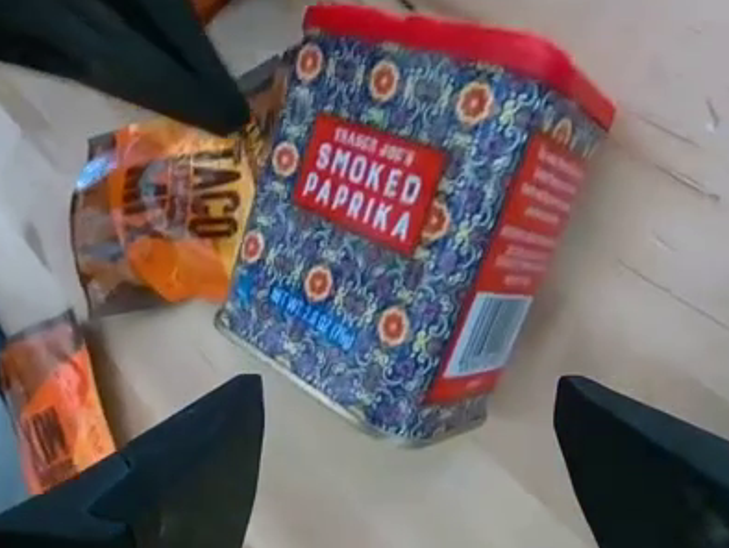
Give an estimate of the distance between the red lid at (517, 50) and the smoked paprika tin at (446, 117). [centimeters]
approximately 1.7 centimeters

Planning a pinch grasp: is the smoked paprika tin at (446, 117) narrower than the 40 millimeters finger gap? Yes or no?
no

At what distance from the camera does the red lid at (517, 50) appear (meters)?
approximately 0.109 meters

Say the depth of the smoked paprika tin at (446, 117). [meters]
approximately 0.116 meters

